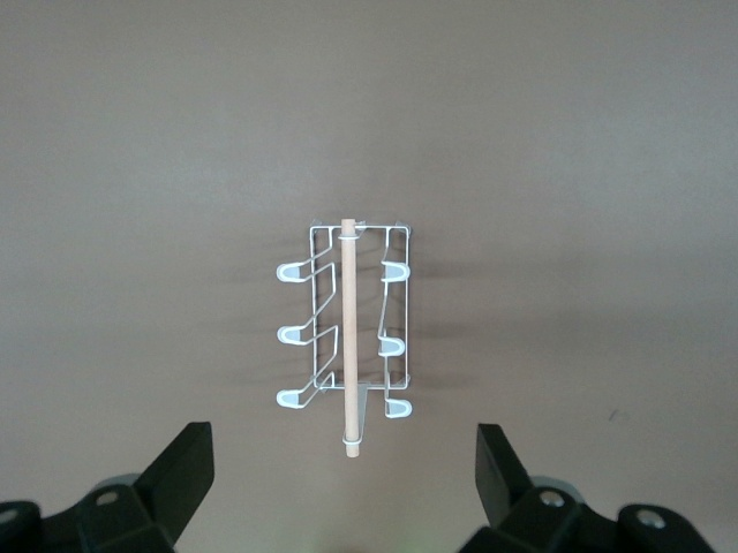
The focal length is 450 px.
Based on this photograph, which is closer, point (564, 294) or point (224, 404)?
point (564, 294)

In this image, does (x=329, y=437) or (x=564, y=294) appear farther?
(x=329, y=437)

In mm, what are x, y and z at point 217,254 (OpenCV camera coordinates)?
(-217, -38, 624)

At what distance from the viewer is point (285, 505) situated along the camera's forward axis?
68.1cm

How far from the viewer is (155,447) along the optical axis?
2.213ft

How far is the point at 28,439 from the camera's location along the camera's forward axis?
26.77 inches

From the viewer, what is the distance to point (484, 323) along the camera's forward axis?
62.4cm

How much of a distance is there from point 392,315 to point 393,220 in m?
0.13

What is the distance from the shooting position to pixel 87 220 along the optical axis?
24.56 inches

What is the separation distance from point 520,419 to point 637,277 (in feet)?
0.84

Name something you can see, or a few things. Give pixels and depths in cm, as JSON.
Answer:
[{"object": "holder", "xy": [392, 346], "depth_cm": 46.9}]

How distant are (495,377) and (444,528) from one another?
9.90 inches

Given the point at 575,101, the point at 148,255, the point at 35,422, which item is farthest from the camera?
the point at 35,422

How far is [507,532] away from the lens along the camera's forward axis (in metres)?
0.09

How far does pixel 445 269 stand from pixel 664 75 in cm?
37.1

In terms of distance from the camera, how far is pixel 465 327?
2.055 feet

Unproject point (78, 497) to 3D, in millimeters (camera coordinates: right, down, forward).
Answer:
(-459, 337, 692)

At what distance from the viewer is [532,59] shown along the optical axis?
1.863 feet
